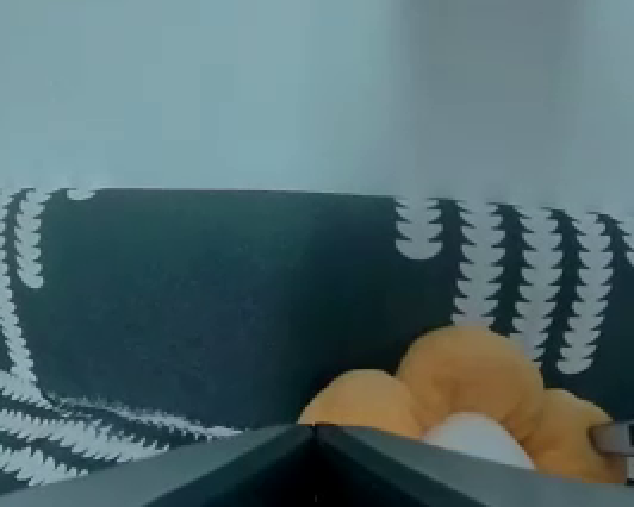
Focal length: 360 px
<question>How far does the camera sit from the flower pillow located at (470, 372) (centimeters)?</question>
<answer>31.6 cm</answer>
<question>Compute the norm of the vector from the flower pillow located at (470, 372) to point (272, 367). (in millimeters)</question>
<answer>205 mm</answer>
